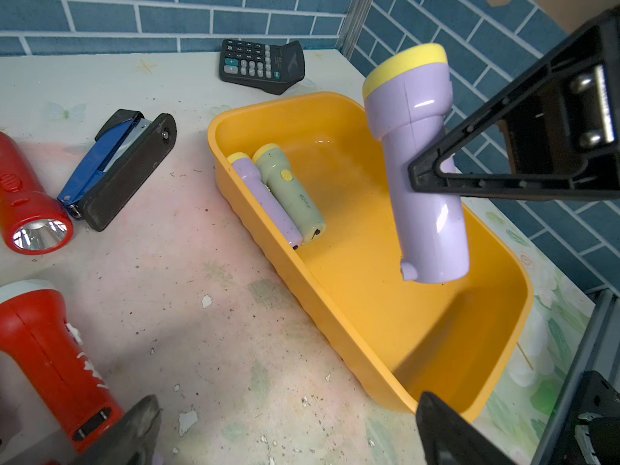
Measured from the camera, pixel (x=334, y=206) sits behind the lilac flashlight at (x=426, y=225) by 207 mm.
